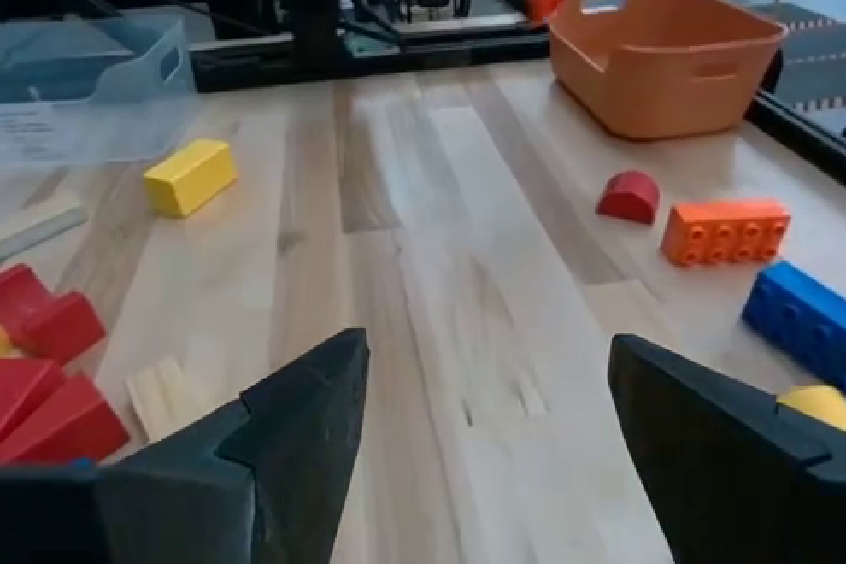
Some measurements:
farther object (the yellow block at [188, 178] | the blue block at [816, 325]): yellow block
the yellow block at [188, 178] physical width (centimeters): 4.1
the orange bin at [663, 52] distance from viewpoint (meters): 0.399
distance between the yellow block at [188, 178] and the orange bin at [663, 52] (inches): 13.8
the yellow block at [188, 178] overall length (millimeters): 65
